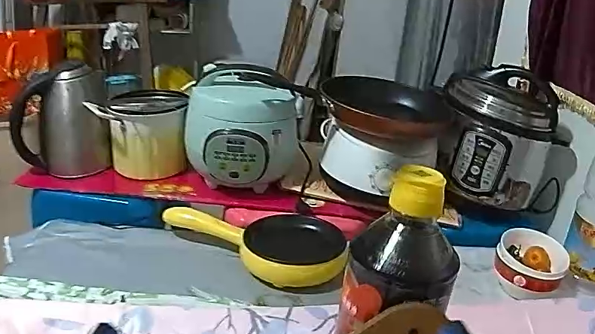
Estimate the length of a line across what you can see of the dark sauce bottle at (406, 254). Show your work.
True span: about 7.3 cm
Edges: (349, 248), (460, 261)
Apparent span = sqrt((460 - 349)^2 + (261 - 248)^2) = 112 px
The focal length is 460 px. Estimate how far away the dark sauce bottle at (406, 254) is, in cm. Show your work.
Distance from the camera = focal length * true span / apparent span = 460 * 7.3 / 112 = 30.0 cm
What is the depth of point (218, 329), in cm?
50.3
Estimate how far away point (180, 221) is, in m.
0.702
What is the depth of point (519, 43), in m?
1.017
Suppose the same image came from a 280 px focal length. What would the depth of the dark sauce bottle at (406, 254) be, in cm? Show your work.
Distance from the camera = focal length * true span / apparent span = 280 * 7.3 / 112 = 18.2 cm
